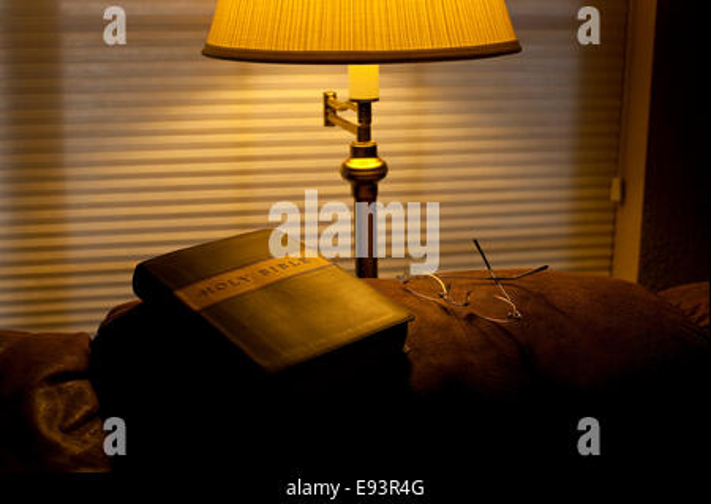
- bigger object the holy bible book at column 272, row 302 | the lamp shade rim at column 361, row 56: the lamp shade rim
- the holy bible book at column 272, row 302 width (real): 0.5 ft
- the lamp shade rim at column 361, row 56 distance to camera: 5.3 ft
